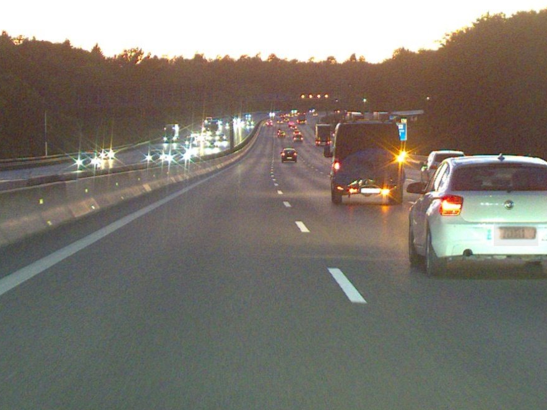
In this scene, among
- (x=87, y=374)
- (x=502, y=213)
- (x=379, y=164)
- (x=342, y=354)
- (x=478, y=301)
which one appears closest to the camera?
(x=87, y=374)

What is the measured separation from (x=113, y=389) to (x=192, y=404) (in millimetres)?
893

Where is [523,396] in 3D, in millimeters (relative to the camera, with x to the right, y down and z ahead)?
(1531, 1168, 13030)

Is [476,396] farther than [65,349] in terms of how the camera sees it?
No

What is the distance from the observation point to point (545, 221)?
23155mm

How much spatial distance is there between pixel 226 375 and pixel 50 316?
4827 mm

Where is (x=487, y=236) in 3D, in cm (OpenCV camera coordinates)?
(233, 34, 2311)

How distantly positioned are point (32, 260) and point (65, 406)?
51.5 feet

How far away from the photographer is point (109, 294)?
70.5ft

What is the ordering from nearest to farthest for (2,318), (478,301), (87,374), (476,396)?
(476,396) → (87,374) → (2,318) → (478,301)

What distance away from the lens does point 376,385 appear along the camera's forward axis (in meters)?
13.6

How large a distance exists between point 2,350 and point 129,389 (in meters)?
2.83

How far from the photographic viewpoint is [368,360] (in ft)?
49.9

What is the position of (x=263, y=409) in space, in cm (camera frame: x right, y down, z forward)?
(-6, 118, 1238)

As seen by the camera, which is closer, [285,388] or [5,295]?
[285,388]

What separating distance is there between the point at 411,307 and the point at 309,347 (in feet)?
14.0

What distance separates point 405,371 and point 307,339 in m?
2.43

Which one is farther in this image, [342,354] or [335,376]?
[342,354]

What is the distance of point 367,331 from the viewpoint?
57.2ft

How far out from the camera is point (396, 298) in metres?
21.2

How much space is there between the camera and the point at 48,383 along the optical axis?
44.5ft

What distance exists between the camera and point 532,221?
23.2m

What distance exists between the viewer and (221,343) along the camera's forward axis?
16.4m
